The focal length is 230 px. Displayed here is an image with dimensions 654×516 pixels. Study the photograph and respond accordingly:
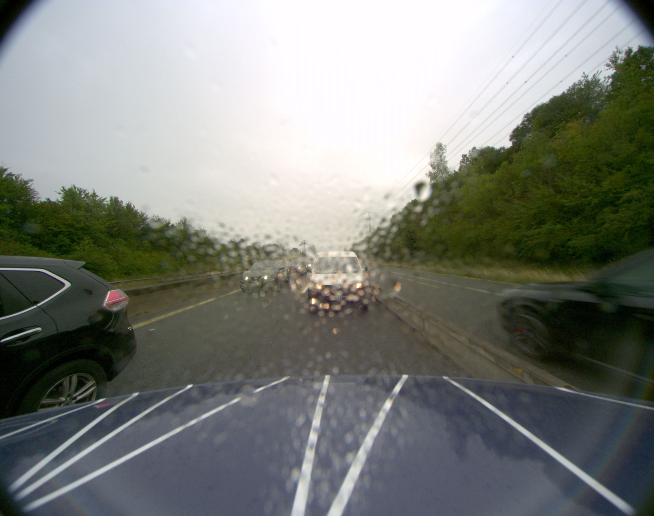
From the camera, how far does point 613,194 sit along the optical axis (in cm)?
1069

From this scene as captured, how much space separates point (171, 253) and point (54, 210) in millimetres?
16780

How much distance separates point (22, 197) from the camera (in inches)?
1091

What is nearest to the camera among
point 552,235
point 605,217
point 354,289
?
point 354,289

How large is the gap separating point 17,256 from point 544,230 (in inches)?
1639

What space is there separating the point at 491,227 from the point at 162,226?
5376 centimetres

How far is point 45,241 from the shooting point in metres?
26.7

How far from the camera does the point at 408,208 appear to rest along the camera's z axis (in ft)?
176

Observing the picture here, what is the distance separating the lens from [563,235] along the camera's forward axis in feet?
42.7

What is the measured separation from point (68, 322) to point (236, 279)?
44.3 ft

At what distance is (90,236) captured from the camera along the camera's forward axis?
3089 centimetres

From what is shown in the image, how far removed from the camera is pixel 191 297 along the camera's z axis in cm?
996

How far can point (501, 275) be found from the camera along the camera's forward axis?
521 inches

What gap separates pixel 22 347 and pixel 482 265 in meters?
22.5

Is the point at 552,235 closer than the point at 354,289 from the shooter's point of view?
No

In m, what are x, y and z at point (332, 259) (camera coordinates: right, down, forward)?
(0.14, -0.03, 7.96)

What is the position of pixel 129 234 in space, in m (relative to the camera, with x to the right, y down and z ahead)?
(-34.45, -4.57, 39.89)

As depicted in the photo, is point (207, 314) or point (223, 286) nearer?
point (207, 314)

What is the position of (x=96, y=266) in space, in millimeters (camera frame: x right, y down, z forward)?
(-27335, 760, 27032)

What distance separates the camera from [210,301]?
9726 mm

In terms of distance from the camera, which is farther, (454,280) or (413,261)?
(413,261)

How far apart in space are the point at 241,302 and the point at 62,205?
3974 cm

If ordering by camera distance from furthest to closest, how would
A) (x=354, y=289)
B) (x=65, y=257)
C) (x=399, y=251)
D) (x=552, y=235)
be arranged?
(x=399, y=251) > (x=65, y=257) > (x=552, y=235) > (x=354, y=289)
